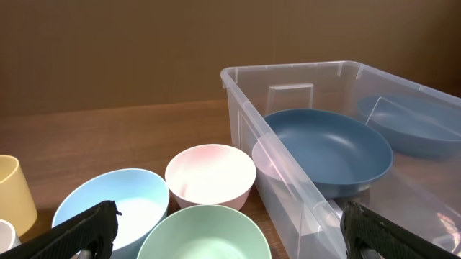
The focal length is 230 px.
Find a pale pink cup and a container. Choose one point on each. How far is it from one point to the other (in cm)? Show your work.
Pale pink cup: pixel (210, 173), depth ≈ 35.9 cm
Container: pixel (412, 196), depth ≈ 32.9 cm
Difference across the image ≈ 29.0 cm
Depth difference = 35.9 − 32.9 = 3.0 cm
Distance = √(difference across the image² + depth difference²) = √(29.0² + 3.0²) = 29.2 cm
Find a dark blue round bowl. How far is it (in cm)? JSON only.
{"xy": [341, 152], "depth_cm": 37.4}
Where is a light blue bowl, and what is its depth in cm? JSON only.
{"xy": [133, 187], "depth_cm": 31.4}
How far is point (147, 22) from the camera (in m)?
0.50
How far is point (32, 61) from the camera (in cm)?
49.2
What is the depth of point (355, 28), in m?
0.60
